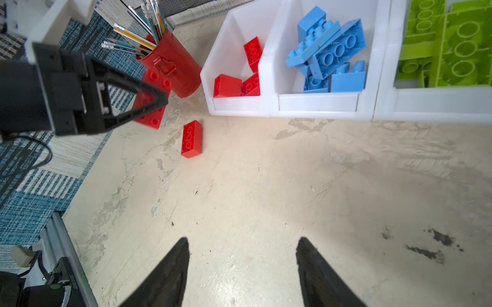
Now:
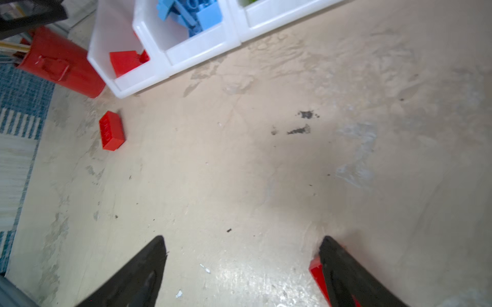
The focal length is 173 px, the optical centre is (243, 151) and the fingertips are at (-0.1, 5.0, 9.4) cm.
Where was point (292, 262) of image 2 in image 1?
out of view
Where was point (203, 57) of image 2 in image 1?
[318, 115]
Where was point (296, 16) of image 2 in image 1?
[461, 120]
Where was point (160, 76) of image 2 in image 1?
[261, 114]
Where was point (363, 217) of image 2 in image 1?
out of view
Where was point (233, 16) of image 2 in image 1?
[379, 93]
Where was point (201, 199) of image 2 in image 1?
[269, 261]
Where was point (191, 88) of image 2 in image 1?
[286, 134]
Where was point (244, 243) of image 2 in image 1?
out of view
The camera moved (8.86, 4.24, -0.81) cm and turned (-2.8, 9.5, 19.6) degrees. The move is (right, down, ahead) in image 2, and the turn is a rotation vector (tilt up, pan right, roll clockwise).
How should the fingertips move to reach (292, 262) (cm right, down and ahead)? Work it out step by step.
In image 1: out of view, so can't triangulate
Estimated depth ≈ 16.6 cm
Right of the camera ≈ 4.7 cm
Down from the camera ≈ 10.0 cm
Offset = (right, down, depth) − fingertips = (4.7, 10.0, 16.6) − (-0.1, 5.0, 9.4) = (4.8, 5.0, 7.2) cm
Is that point where the fingertips would close? no
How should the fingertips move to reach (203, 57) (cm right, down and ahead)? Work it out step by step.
In image 1: (318, 115)
Lens distortion: small
Corrected for the turn = (318, 115) rotated by (2.8, -9.5, -19.6) degrees = (270, 91)
Shift in x = 270 − 203 = 67 px
Pixels from centre = 270 − 243 = 27 px
Depth = (focal length × move right − pixels from centre × move ahead) ÷ shift = (173 × 8.86 − 27 × (-0.81)) ÷ 67 = (1532.78 − (-21.87)) ÷ 67 = 1554.65 ÷ 67 = 23.2 cm
Right of the camera ≈ -5.3 cm
Down from the camera ≈ -11.9 cm
Offset = (right, down, depth) − fingertips = (-5.3, -11.9, 23.2) − (-0.1, 5.0, 9.4) = (-5.2, -16.9, 13.8) cm
Is that point where the fingertips would close? no
